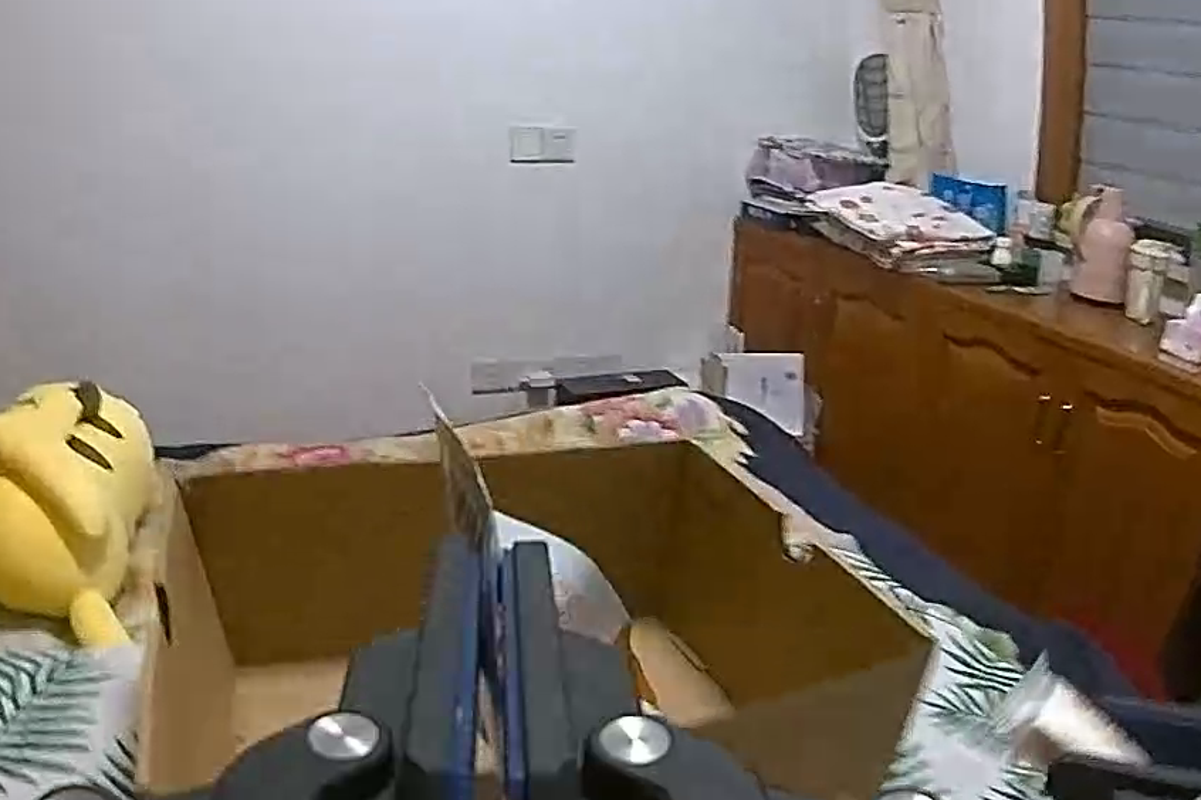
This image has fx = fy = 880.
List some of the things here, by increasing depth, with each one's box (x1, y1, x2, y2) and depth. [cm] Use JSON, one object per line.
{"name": "pink thermos", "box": [1068, 186, 1134, 306], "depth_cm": 147.4}
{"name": "wooden cabinet", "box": [901, 304, 1063, 613], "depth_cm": 157.7}
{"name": "blue box", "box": [928, 173, 1009, 235], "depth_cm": 185.3}
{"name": "wooden cabinet", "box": [809, 262, 938, 521], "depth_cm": 189.5}
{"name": "wooden cabinet", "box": [730, 227, 866, 365], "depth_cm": 221.2}

